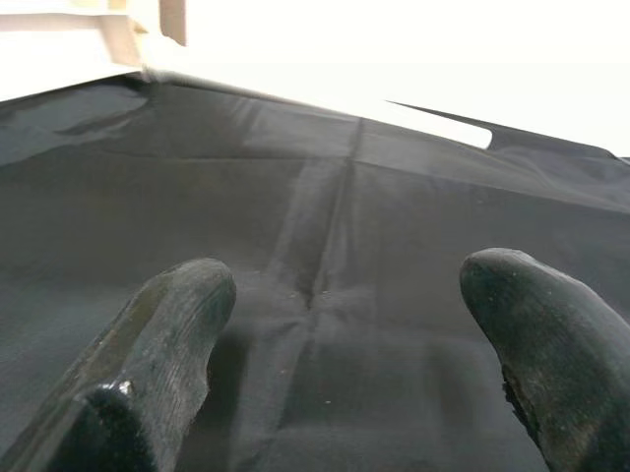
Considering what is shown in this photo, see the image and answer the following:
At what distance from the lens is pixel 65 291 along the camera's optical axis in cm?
15.1

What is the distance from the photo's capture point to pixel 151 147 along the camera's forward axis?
295mm

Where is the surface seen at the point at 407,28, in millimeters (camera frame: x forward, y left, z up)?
(489, -115, 252)

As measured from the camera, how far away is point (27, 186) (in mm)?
224

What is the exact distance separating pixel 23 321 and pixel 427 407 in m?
0.139

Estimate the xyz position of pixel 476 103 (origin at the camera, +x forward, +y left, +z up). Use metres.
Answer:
(0.518, -0.213, 0.167)

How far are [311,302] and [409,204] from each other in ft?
0.427

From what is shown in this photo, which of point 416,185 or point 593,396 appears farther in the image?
point 416,185

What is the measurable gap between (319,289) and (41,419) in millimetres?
128

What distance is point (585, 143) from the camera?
0.523 metres

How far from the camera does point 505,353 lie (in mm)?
83

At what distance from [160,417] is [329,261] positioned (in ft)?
0.455

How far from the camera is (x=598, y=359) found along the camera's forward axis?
62mm

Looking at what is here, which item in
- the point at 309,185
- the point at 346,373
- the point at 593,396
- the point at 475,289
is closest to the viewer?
the point at 593,396

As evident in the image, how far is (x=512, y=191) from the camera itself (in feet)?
1.061

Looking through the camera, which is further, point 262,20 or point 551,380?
point 262,20

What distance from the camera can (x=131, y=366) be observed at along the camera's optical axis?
6.1cm

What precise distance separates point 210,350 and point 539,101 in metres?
0.560

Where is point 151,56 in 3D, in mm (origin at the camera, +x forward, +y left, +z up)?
(381, 156, 169)

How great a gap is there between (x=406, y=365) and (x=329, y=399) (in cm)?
3.2

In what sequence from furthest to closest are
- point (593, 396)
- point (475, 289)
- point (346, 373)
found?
1. point (346, 373)
2. point (475, 289)
3. point (593, 396)

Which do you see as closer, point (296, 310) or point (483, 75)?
point (296, 310)

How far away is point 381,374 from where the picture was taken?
13.8 centimetres
